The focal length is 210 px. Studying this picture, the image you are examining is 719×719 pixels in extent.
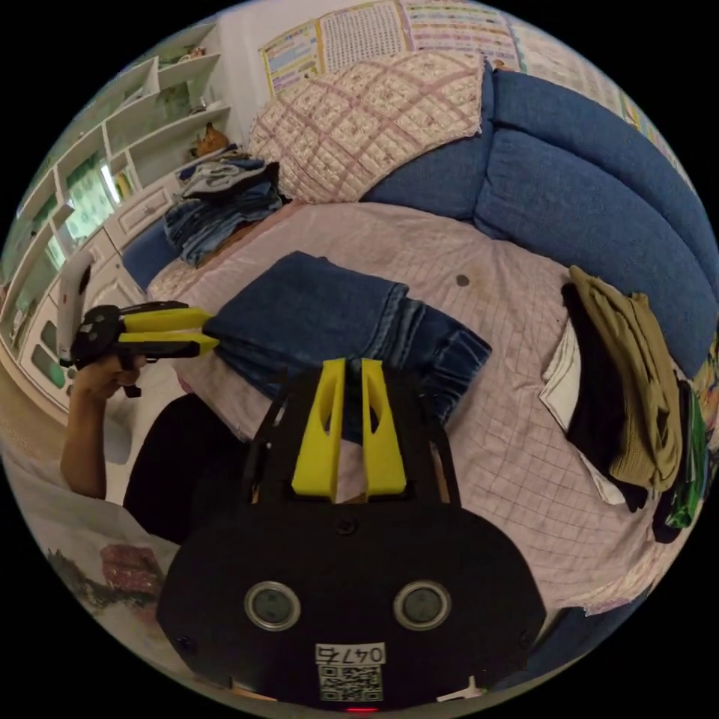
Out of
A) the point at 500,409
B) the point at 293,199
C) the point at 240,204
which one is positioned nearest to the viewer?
the point at 500,409

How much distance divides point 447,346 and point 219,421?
54.7 centimetres

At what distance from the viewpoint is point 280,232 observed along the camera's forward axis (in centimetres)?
87.0

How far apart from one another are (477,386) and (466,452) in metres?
0.130

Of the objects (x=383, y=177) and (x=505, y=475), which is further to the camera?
(x=383, y=177)

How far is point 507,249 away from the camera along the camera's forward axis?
62.6 centimetres

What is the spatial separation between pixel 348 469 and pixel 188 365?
22.40 inches

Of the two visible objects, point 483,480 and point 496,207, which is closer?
point 483,480

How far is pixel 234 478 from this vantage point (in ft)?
1.051

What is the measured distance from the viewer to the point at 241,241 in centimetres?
91.9

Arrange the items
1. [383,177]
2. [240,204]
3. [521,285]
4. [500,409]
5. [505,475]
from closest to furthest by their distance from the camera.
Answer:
[505,475] → [500,409] → [521,285] → [383,177] → [240,204]

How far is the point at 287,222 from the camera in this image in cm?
92.9

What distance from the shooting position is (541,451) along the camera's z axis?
0.957 ft

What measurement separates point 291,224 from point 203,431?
101.7 cm

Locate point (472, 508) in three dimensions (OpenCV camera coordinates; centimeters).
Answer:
(18.5, 23.8, 27.1)

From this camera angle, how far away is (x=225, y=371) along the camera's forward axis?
0.466m

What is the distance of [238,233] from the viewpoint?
0.961 metres

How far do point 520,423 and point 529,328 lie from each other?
26.5cm

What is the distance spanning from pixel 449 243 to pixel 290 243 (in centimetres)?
64.8

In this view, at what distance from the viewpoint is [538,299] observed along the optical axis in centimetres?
48.2

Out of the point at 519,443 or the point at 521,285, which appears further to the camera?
the point at 521,285

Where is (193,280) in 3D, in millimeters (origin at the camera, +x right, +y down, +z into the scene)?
(-847, -424, 804)

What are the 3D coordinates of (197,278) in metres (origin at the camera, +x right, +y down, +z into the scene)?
(-0.817, -0.426, 0.801)
